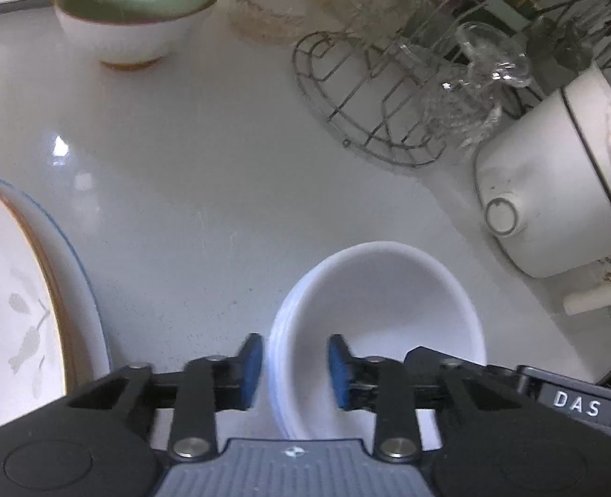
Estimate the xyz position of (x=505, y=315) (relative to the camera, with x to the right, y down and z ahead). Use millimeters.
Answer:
(186, 61, 288)

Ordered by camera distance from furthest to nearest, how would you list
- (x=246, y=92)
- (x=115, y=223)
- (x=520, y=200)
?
(x=520, y=200), (x=246, y=92), (x=115, y=223)

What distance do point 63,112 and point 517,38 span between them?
22.96 inches

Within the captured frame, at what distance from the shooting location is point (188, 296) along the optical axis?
182 mm

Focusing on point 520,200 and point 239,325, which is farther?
point 520,200

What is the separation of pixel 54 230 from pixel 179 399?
10.8 cm

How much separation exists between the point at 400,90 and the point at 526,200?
165 mm

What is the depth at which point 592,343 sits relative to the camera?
372 mm

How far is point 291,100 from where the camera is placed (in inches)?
10.34

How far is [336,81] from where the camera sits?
11.44 inches

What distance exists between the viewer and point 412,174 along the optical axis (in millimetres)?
292

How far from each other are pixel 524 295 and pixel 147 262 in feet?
1.12

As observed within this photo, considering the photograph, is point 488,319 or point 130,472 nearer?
point 130,472

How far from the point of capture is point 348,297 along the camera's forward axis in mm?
182

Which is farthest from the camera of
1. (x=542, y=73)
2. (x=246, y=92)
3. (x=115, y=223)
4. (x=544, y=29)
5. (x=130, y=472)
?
(x=542, y=73)

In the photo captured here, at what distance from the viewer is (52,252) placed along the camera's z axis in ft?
0.40

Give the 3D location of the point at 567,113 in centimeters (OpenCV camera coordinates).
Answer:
(22.4, -11.7, 22.3)

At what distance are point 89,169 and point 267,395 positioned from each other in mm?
167

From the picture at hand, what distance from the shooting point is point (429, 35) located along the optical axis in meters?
0.29

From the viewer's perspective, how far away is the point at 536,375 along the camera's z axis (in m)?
0.12

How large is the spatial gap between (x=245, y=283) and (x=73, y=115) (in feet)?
0.53

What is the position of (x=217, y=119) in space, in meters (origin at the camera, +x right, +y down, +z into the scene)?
(-0.060, -0.090, 0.229)
